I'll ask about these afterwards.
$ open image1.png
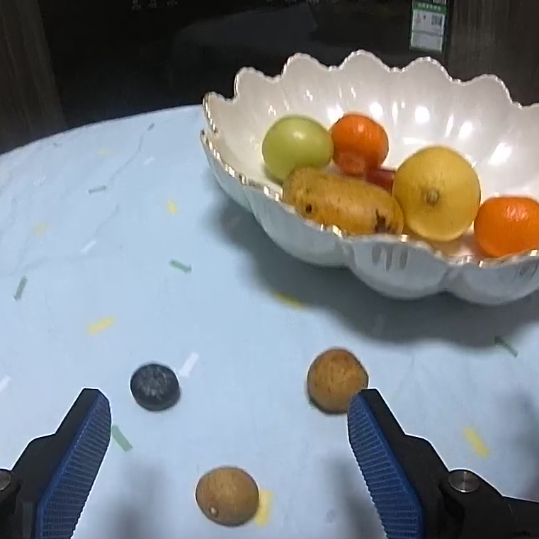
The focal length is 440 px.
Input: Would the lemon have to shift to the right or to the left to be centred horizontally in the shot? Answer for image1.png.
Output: left
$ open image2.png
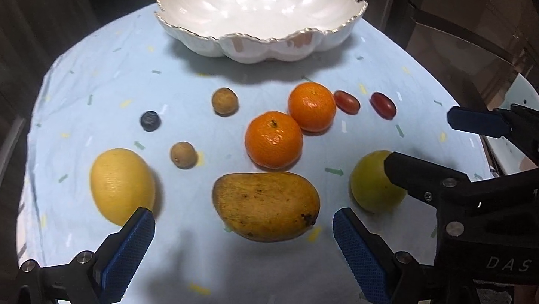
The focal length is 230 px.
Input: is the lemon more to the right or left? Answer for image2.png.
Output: left
